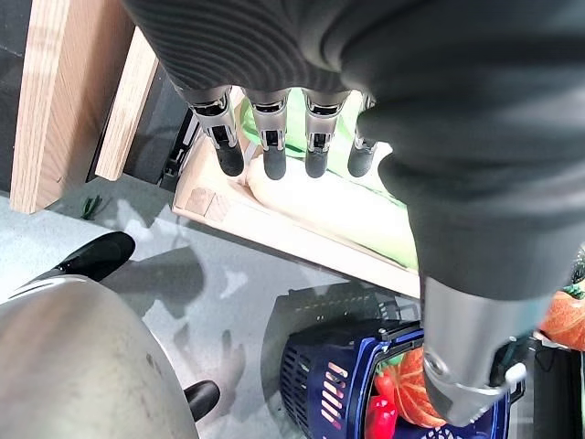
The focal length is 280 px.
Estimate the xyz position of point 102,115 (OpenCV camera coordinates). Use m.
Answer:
(-0.177, -0.109, 0.258)

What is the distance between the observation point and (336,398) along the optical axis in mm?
517

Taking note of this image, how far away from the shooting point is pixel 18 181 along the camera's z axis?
23.1 cm

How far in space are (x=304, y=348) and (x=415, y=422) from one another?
0.297m

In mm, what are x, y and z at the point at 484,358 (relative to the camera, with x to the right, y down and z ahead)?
(57, 38, 91)

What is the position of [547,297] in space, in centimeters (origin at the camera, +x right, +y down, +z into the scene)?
(6.2, 1.5, 7.4)

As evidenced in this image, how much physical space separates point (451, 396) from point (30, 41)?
300 mm

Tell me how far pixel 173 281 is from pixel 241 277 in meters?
0.169

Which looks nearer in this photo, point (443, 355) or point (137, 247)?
point (443, 355)

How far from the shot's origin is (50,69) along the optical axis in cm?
19.0

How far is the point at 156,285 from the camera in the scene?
663 mm

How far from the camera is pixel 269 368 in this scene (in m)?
0.810

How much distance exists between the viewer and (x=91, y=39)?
19.9 cm

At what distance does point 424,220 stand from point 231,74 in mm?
65

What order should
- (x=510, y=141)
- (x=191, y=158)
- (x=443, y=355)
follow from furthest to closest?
(x=191, y=158)
(x=443, y=355)
(x=510, y=141)

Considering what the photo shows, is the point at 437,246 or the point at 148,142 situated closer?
the point at 437,246

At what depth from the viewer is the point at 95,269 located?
0.551 meters

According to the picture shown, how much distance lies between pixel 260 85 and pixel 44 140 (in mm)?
225

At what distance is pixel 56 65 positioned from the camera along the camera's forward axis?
18.9 cm

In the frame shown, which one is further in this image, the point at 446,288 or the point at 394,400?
the point at 394,400

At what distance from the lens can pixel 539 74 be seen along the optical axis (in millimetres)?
46

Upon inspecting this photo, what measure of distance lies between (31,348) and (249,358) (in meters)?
0.678

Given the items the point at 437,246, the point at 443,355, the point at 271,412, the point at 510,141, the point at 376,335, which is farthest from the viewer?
the point at 271,412
